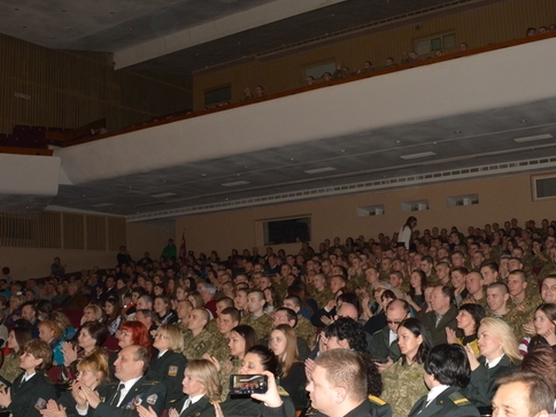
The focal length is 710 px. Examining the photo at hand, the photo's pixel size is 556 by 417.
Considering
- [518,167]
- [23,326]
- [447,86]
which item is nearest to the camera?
[23,326]

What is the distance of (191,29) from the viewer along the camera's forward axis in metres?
14.9

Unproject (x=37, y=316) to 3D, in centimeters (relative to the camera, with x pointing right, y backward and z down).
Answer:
(-293, -883, 132)

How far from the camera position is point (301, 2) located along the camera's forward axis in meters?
13.4

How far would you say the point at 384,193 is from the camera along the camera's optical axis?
14.7m

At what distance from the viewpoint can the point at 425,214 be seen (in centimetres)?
1404

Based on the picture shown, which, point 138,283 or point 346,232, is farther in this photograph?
point 346,232

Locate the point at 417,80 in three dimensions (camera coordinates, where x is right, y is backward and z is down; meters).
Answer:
(1.96, -9.83, -1.79)

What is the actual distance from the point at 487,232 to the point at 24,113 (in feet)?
33.1

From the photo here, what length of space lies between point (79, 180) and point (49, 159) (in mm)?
668

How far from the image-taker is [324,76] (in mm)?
11358

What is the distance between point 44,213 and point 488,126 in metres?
10.3

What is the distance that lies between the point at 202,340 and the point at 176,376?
86cm

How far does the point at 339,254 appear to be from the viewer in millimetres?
10246

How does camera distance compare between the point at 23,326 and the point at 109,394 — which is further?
the point at 23,326

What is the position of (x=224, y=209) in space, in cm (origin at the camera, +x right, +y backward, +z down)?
(-125, -1679, 3)

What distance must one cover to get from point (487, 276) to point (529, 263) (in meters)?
2.57

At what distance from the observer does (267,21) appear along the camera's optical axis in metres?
13.7

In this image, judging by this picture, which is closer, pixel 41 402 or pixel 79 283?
pixel 41 402

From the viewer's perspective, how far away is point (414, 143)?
36.4ft

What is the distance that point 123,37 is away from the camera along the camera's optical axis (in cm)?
1543

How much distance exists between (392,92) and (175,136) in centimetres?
414

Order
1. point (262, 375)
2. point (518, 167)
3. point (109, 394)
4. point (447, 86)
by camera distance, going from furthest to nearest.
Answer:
point (518, 167) → point (447, 86) → point (109, 394) → point (262, 375)
